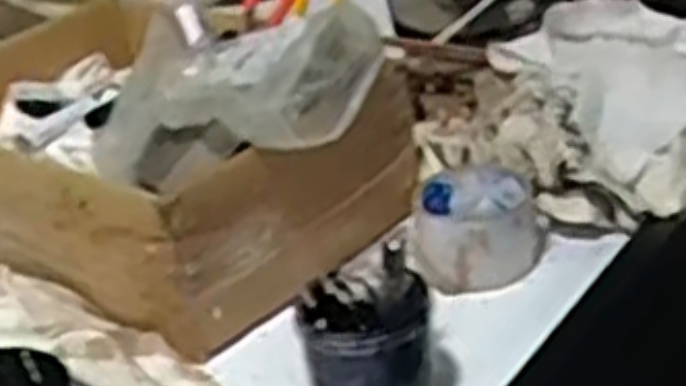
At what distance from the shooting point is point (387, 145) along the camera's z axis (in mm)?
992

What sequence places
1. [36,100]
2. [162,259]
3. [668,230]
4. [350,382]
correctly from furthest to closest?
[36,100], [668,230], [162,259], [350,382]

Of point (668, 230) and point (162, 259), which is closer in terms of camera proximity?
point (162, 259)

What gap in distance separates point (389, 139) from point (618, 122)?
0.18 metres

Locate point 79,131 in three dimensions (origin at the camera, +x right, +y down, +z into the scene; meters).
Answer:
(-0.197, -0.046, 0.985)

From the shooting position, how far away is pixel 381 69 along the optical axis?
96.2cm

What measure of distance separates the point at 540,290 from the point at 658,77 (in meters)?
0.20

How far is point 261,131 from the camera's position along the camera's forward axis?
841 mm

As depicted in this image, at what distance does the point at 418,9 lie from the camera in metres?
1.37

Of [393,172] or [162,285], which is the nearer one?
[162,285]

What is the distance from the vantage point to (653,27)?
3.424ft

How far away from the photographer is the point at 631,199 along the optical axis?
937 mm

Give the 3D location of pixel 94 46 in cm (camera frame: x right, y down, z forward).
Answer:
(-22.4, -13.2, 119.2)

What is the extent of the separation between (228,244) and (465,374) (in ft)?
0.59

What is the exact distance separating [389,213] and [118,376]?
0.877 ft

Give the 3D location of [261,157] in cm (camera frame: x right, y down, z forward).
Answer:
(-5.4, -2.3, 86.0)

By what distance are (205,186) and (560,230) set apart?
291mm

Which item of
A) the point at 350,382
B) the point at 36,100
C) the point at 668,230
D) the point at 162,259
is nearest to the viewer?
the point at 350,382

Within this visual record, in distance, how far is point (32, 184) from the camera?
0.89 metres

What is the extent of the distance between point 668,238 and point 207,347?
0.35 meters

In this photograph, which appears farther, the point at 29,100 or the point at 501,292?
the point at 29,100

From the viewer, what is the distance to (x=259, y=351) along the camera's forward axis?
87.0cm

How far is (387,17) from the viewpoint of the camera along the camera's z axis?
4.170 feet
